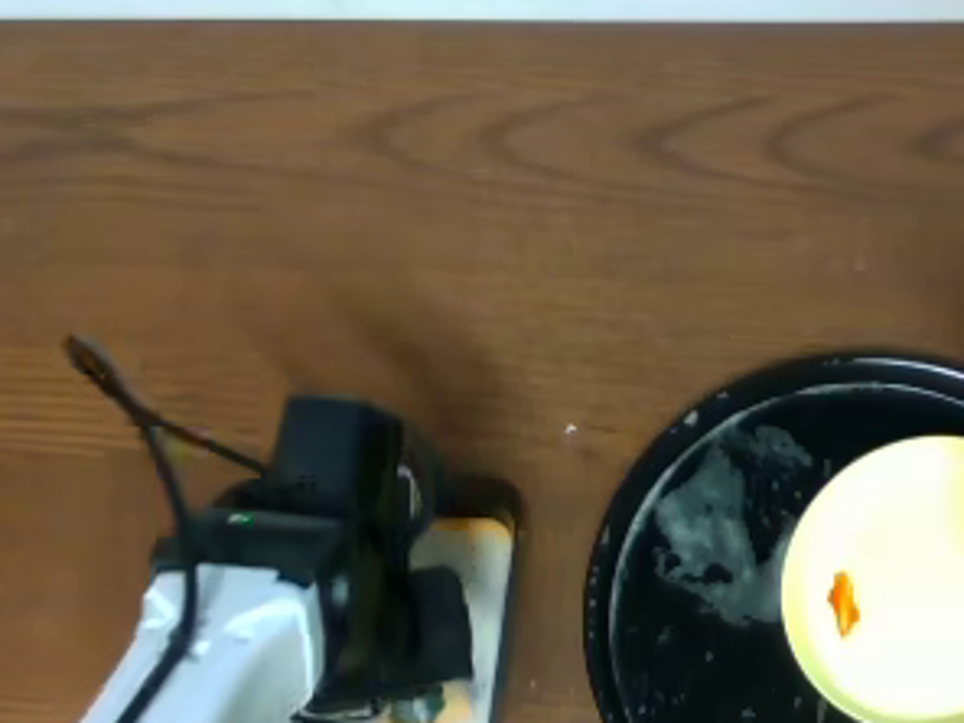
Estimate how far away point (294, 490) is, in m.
0.678
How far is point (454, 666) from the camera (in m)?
0.780
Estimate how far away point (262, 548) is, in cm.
61.0
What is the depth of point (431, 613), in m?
0.787
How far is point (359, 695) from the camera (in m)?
0.784
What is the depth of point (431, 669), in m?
0.781
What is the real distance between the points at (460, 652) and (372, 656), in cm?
6.1
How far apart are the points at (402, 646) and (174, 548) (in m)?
0.173
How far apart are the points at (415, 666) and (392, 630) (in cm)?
4.8
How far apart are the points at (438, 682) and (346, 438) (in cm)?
15.8
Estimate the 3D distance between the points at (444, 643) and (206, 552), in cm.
19.7
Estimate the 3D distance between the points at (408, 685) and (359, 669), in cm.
5.2
